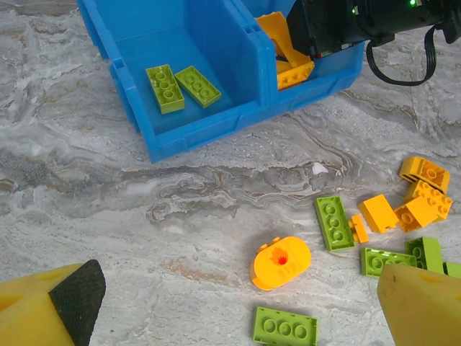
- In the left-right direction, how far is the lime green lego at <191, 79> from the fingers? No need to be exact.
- 7 cm to the left.
